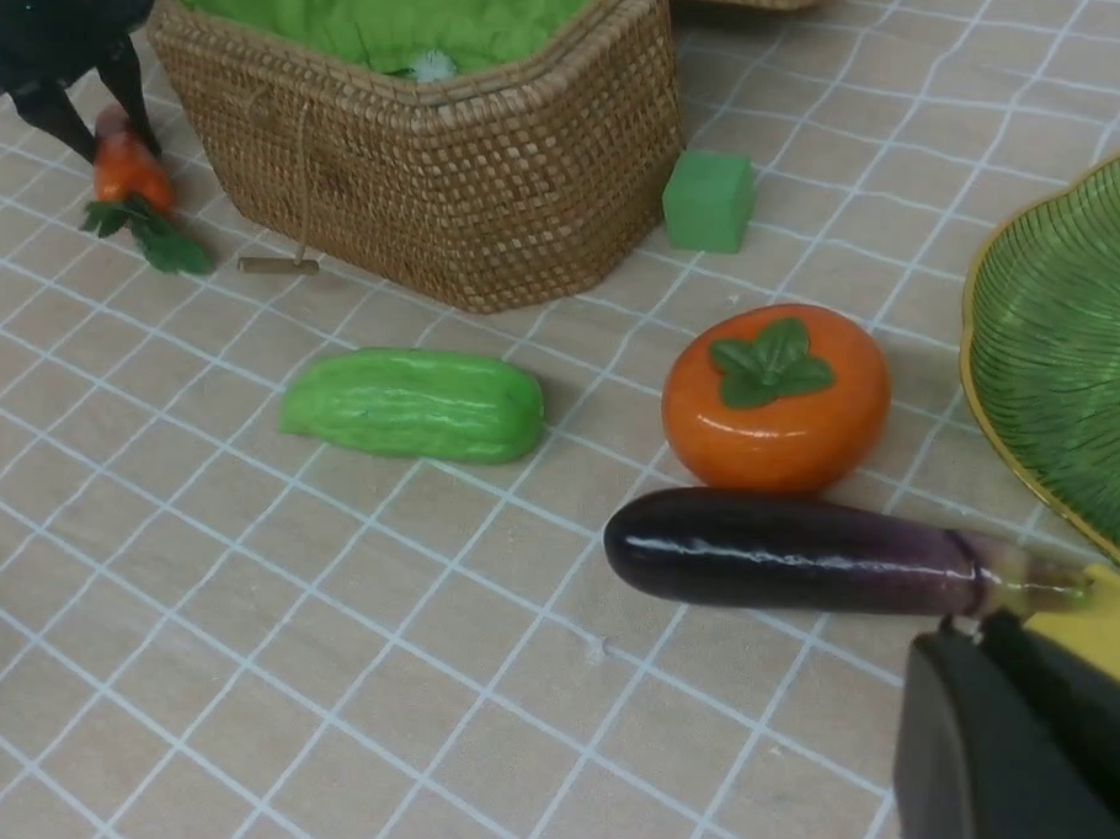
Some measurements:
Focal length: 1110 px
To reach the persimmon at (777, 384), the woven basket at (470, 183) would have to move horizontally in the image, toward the right.
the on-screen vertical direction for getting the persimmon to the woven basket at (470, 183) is up
